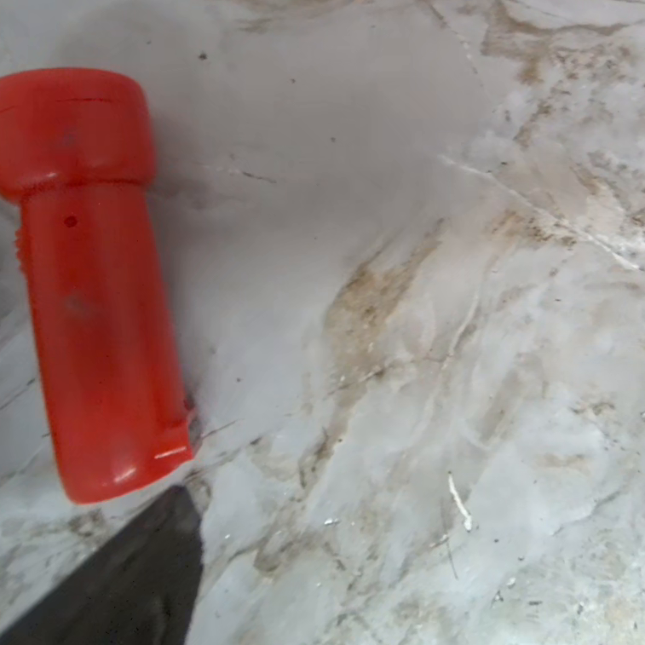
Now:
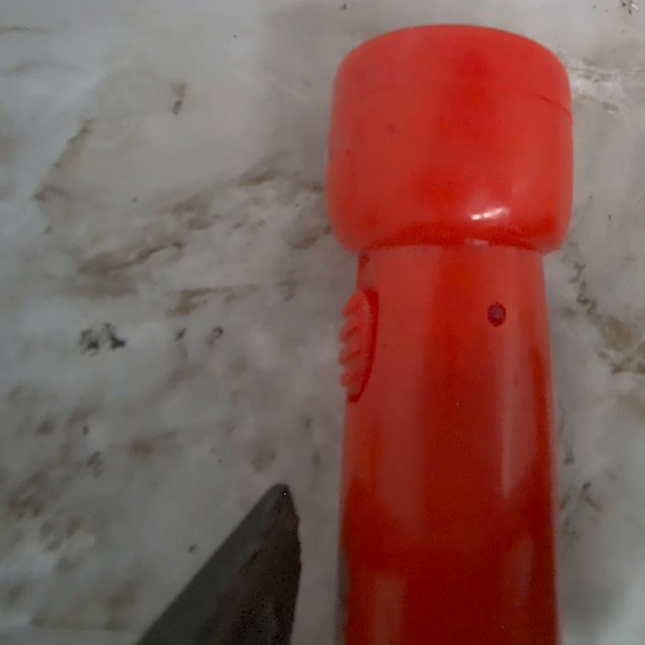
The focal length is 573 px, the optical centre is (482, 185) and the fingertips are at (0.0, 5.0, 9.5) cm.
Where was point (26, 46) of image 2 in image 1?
[643, 11]
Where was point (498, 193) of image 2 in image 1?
out of view
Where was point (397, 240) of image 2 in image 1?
out of view
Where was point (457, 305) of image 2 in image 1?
out of view
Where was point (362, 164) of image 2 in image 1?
out of view
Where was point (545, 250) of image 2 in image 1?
out of view
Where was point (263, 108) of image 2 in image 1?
out of view
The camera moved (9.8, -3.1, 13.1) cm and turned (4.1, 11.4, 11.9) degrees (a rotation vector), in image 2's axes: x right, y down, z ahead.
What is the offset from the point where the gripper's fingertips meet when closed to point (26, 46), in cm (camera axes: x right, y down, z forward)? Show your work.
In image 1: (643, 11)
Lens distortion: small
With the camera's turn undone = (643, 11) rotated by (-4.1, -11.4, -11.9) degrees = (491, 43)
Disparity in x = 491 - 26 = 465 px
Pixels from centre = 491 - 482 = 9 px
Depth = (focal length × move right - pixels from centre × move ahead) / disparity = (573 × 9.8 - 9 × 13.1) / 465 = (5615.4 - 117.9) / 465 = 5497.5 / 465 = 11.8 cm
Right of the camera ≈ -9.4 cm
Down from the camera ≈ -2.7 cm
From the fingertips = (right, down, depth) - fingertips = (-9.4, -2.7, 11.8) - (0.0, 5.0, 9.5) = (-9.4, -7.7, 2.3) cm
Between the fingers? no
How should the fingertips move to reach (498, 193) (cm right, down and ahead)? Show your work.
In image 1: out of view, so can't triangulate
Depth by eye ≈ 9.1 cm
Right of the camera = (x - centre x) × depth / focal length = (498 - 482) × 9.1 / 573 = 0.3 cm
Down from the camera = (y - centre y) × depth / focal length = (193 - 185) × 9.1 / 573 = 0.1 cm
From the fingertips = (right, down, depth) - fingertips = (0.3, 0.1, 9.1) - (0.0, 5.0, 9.5) = (0.3, -4.9, -0.4) cm
Between the fingers? no
